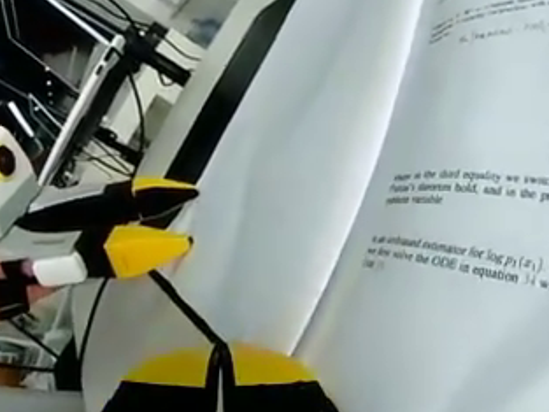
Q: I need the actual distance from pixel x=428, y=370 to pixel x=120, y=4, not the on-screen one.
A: 4679 mm
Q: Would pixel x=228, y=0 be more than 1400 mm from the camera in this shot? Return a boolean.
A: true
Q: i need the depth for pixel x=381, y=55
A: 151 mm
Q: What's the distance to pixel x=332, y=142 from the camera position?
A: 153 mm
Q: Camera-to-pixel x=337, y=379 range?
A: 93 mm
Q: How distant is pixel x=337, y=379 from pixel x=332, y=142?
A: 95 mm
